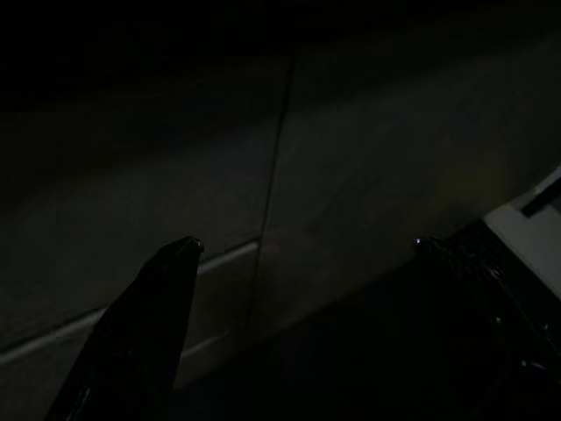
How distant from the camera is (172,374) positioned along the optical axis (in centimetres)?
8.4

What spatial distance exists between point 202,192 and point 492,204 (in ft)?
2.626

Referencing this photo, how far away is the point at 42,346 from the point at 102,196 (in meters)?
0.150

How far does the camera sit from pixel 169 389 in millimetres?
82

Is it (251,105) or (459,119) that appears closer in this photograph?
(251,105)

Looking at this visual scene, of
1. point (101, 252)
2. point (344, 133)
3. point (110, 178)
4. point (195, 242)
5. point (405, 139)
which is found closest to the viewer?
point (195, 242)

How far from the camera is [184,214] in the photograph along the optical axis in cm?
22.2

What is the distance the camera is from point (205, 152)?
191 millimetres

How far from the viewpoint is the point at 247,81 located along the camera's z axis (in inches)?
6.73

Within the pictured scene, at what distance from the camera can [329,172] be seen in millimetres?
286

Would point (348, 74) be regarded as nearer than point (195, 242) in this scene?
No

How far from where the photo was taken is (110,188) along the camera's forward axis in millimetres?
171

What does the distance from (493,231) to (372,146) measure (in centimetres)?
87.9

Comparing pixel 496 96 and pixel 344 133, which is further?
pixel 496 96

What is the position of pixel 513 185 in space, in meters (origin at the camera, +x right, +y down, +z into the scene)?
(0.498, -0.043, 0.767)

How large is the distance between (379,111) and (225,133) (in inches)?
4.93

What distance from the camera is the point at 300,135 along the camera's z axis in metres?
0.228

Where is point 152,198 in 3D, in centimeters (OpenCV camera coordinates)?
(-7.1, -0.4, 19.3)

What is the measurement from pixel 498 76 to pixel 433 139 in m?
0.076

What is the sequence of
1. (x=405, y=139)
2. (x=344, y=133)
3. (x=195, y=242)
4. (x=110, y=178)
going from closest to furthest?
(x=195, y=242)
(x=110, y=178)
(x=344, y=133)
(x=405, y=139)

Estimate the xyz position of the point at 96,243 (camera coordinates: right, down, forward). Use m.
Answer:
(-0.102, 0.021, 0.196)

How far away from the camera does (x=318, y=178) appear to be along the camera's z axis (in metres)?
0.285

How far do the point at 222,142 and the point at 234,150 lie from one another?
0.041ft
